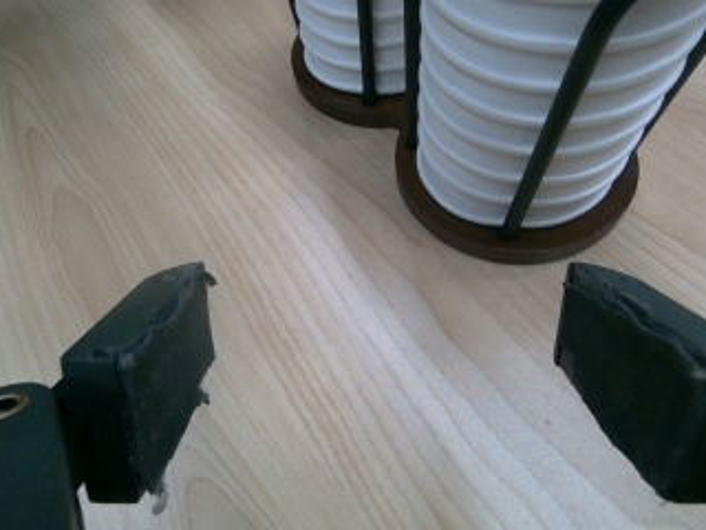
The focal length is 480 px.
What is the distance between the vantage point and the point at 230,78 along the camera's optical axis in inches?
11.26

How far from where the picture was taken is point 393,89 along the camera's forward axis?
0.243 metres

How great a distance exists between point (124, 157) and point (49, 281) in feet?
0.256

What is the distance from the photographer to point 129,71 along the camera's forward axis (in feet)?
0.980

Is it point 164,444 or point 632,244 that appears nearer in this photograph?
point 164,444

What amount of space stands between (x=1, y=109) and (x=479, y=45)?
300mm

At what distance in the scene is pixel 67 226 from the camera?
24.0 cm

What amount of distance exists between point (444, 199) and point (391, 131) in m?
0.065

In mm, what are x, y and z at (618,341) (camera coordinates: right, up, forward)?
(42, -12, 77)

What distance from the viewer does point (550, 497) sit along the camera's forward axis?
16.1 cm

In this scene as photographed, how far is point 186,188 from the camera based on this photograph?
24.5 centimetres

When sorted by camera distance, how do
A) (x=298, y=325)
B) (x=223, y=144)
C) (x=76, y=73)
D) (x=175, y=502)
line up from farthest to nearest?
1. (x=76, y=73)
2. (x=223, y=144)
3. (x=298, y=325)
4. (x=175, y=502)

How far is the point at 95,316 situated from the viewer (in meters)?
0.212

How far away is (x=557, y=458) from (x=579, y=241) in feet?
0.279

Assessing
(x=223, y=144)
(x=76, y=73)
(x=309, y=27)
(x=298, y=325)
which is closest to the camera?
(x=298, y=325)

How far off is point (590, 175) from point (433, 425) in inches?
4.19

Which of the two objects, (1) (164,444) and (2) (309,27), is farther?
(2) (309,27)

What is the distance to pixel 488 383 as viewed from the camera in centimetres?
18.2

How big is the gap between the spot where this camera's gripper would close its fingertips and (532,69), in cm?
7.9

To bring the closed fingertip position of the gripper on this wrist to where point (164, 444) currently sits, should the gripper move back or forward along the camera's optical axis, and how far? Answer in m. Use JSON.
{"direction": "back", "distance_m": 0.038}

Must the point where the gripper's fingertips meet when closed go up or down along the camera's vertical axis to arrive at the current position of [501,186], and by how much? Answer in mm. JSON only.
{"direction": "up", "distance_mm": 36}

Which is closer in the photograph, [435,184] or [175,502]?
[175,502]

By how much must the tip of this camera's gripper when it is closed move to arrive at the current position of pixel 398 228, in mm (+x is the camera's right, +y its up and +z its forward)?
(14, 23, 109)

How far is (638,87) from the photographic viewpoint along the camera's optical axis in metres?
0.142

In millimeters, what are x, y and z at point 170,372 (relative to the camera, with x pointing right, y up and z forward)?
(-29, -17, 77)

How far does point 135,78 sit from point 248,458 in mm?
242

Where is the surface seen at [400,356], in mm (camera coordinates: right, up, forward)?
(19, -36, 191)
